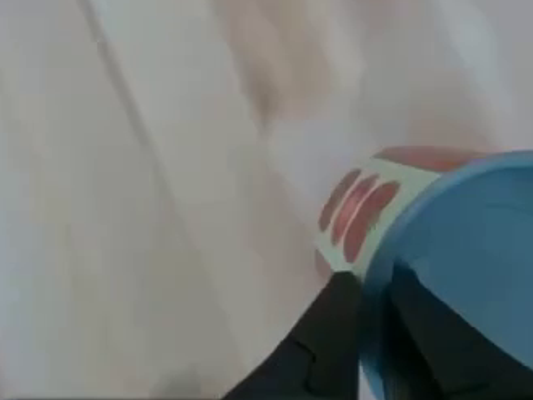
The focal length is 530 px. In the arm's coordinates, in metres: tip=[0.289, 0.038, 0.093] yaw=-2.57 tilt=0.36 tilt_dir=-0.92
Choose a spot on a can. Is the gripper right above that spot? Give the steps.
Can: at (515, 229)
Where the gripper would land: (347, 256)
Gap right in the image ≈ 0.035 m
Gap up in the image ≈ 0.013 m
Image right, in the arm's axes = (cos(yaw), sin(yaw)) = (cos(-2.57), sin(-2.57)) = (-0.841, -0.541)
Image up, in the arm's axes = (-sin(yaw), cos(yaw)) = (0.541, -0.841)
Move = gap right * image right + gap up * image up = 0.035 * (-0.841, -0.541) + 0.013 * (0.541, -0.841) = (-0.022, -0.030) m
New position = tip + move = (0.289, 0.038) + (-0.022, -0.030) = (0.267, 0.008) m
Distance to move = sqrt((-0.022)^2 + (-0.030)^2) = 0.037 m
Lined up (within 0.02 m)? 0.037 >= 0.02, so no
